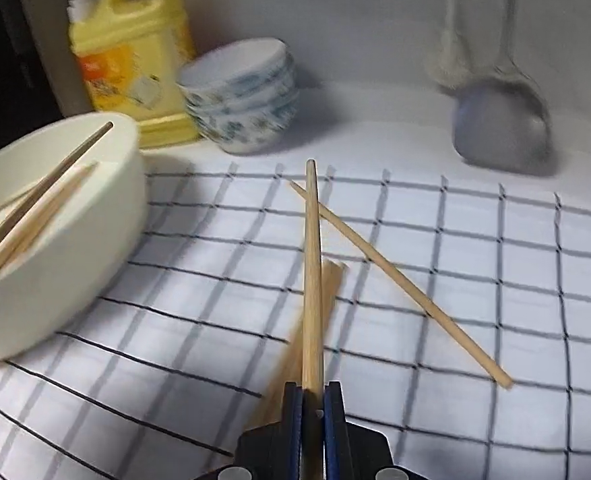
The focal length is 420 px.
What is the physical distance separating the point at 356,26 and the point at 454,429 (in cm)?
39.4

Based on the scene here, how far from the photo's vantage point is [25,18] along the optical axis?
0.390 metres

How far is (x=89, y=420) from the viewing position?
218mm

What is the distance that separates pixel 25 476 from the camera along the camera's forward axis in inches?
7.41

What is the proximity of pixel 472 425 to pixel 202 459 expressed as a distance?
0.147 metres

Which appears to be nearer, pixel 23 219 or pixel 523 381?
pixel 523 381

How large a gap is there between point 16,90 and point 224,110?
0.363m

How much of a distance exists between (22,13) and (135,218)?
36.3 cm

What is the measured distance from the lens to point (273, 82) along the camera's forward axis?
376mm

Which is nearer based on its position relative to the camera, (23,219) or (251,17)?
(23,219)

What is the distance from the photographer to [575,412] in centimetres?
17.9

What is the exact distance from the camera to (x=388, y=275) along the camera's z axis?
27.8cm

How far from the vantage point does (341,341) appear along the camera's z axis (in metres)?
0.243

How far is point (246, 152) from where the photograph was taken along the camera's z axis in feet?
1.411

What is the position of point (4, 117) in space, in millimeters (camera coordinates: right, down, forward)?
(-453, -211, 516)

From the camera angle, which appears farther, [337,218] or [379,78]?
[379,78]

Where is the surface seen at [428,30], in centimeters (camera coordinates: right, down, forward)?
(13.4, -22.4, 37.9)

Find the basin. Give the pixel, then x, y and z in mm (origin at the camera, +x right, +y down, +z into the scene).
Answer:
[72,274], at (-155, 19, 259)

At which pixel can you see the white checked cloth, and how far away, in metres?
(510, 315), 0.238 metres
